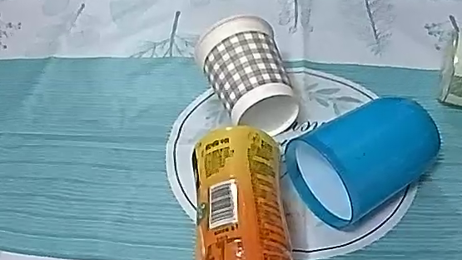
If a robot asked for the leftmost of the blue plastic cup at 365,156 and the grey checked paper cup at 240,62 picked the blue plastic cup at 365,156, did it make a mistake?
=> yes
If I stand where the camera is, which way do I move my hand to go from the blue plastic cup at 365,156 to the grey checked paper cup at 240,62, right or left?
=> left
